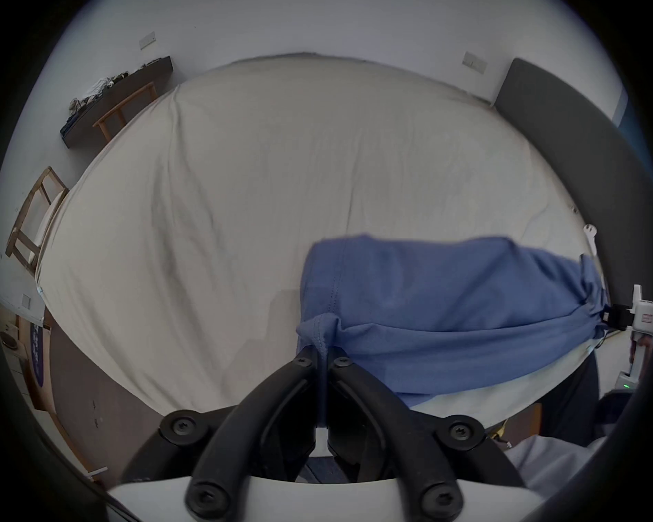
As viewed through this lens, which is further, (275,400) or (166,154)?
(166,154)

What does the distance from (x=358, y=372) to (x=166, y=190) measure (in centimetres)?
30.9

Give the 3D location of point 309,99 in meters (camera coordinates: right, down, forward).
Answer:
(-0.032, -0.308, 0.292)

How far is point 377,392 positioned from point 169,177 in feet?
1.130

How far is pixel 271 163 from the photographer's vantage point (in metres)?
0.223

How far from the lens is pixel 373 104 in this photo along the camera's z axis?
287mm

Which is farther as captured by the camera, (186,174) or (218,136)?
(218,136)

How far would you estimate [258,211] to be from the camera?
0.639 ft

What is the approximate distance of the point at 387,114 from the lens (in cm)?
27.4

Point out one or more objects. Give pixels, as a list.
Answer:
- shirt (441, 309)

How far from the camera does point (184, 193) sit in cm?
20.1

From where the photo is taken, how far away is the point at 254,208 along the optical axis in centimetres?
19.6

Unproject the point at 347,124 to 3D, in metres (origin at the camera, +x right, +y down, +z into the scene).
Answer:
(0.033, -0.212, 0.256)

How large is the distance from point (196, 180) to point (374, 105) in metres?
0.327

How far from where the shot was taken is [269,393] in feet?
0.211

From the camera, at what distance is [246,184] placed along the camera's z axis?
207 mm

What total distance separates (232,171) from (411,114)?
0.328 metres

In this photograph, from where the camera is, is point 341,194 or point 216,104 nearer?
point 341,194
